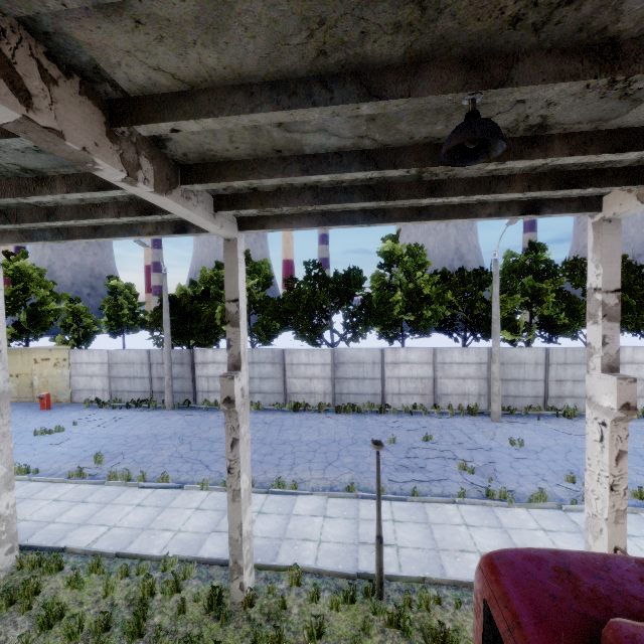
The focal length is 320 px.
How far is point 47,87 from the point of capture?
260 cm

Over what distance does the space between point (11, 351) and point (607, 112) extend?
31.8m

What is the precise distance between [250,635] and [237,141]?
27.6ft

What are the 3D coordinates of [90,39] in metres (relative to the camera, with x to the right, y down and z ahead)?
(-1.86, -2.26, 2.58)

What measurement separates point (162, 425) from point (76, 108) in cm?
1777

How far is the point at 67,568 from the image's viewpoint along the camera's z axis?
7.79 m

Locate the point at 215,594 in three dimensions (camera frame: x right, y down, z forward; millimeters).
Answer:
(-2191, 5617, 6645)

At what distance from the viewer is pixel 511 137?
3932 millimetres

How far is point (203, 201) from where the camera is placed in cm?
515

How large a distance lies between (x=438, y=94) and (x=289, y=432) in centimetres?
1555

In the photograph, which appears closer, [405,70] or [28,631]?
[405,70]

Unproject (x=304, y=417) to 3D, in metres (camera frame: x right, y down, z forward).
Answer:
(-1.01, 5.44, 18.41)

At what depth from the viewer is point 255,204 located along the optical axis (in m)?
5.38

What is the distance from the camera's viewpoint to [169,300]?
22.5 meters

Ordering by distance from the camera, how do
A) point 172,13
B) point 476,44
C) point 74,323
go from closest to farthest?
point 172,13, point 476,44, point 74,323

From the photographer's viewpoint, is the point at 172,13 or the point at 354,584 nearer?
the point at 172,13

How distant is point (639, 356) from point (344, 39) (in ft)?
76.2

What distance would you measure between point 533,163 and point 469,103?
5.72ft

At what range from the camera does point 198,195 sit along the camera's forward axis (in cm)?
499

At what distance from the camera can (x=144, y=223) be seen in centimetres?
676

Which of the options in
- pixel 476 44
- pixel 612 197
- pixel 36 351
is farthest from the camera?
pixel 36 351

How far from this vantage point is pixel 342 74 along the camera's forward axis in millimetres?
2928

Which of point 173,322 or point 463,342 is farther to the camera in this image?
point 463,342
